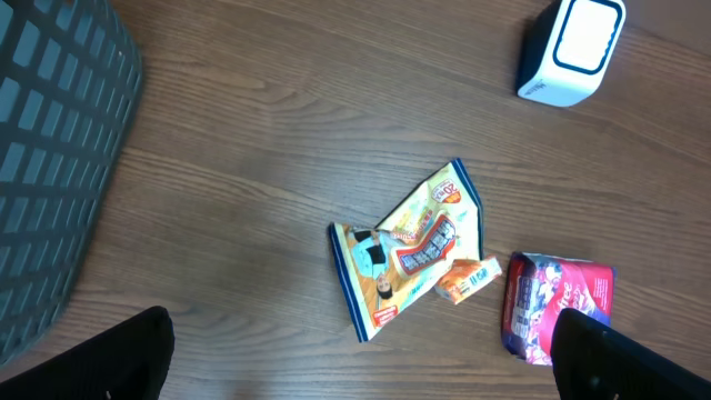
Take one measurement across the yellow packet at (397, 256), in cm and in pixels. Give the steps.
Real size ≈ 19.8 cm
Edges: (342, 286), (482, 212)
Apparent size = √((482 - 342)² + (286 - 212)²) = 158 px
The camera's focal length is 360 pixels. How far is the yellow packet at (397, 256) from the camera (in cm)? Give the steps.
Depth = focal length × real size / apparent size = 360 × 19.8 / 158 = 45.1 cm
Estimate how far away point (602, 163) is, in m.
0.526
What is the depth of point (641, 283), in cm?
52.9
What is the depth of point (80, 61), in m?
0.287
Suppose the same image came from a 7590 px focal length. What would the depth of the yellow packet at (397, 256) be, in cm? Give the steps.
Depth = focal length × real size / apparent size = 7590 × 19.8 / 158 = 951.2 cm
